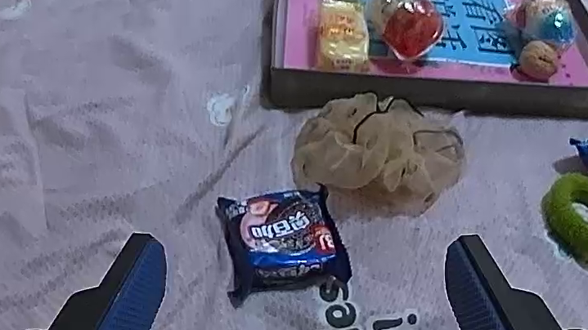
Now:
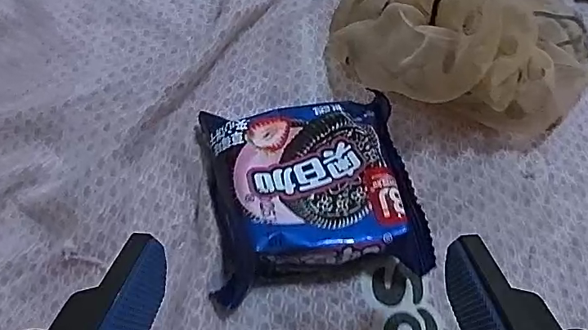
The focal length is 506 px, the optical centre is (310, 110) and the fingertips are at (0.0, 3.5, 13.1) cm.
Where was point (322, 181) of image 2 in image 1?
[288, 231]
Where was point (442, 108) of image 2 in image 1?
[361, 192]
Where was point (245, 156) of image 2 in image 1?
[246, 219]
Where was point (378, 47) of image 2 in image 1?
[321, 158]
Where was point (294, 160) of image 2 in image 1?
[273, 221]
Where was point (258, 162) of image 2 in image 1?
[253, 222]
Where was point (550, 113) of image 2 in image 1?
[428, 192]
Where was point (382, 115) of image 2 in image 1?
[323, 197]
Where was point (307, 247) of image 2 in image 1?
[280, 264]
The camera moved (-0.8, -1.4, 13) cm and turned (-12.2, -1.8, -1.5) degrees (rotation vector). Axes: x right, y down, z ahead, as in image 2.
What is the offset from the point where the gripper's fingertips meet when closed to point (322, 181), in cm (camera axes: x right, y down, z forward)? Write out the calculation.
Match in image 1: (288, 231)
Lens distortion: small
Corrected for the turn = (288, 231) rotated by (12.2, 1.8, 1.5) degrees = (303, 121)
Parallax in y = 121 - 181 = -60 px
Pixels from centre = 121 - 110 = 11 px
Depth = (focal length · move down - pixels from centre · move ahead) / parallax = (506 · (-1.4) - 11 · 13) / (-60) = (-708.4 - 143) / (-60) = -851.4 / (-60) = 14.2 cm
Right of the camera = (x - centre x) · depth / focal length = (322 - 310) · 14.2 / 506 = 0.3 cm
Down from the camera = (y - centre y) · depth / focal length = (181 - 110) · 14.2 / 506 = 2.0 cm
From the fingertips = (right, down, depth) - fingertips = (0.3, 2.0, 14.2) - (0.0, 3.5, 13.1) = (0.3, -1.5, 1.1) cm
Between the fingers? maybe
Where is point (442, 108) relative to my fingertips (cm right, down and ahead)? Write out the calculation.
Match in image 1: (361, 192)
Lens distortion: small
Corrected for the turn = (361, 192) rotated by (12.2, 1.8, 1.5) degrees = (376, 85)
Parallax in x = 376 - 442 = -66 px
Pixels from centre = 376 - 310 = 66 px
Depth = (focal length · move right - pixels from centre · move ahead) / parallax = (506 · (-0.8) - 66 · 13) / (-66) = (-404.8 - 858) / (-66) = -1262.8 / (-66) = 19.1 cm
Right of the camera = (x - centre x) · depth / focal length = (442 - 310) · 19.1 / 506 = 5.0 cm
Down from the camera = (y - centre y) · depth / focal length = (108 - 110) · 19.1 / 506 = -0.1 cm
From the fingertips = (right, down, depth) - fingertips = (5.0, -0.1, 19.1) - (0.0, 3.5, 13.1) = (5.0, -3.6, 6.0) cm
Between the fingers? no
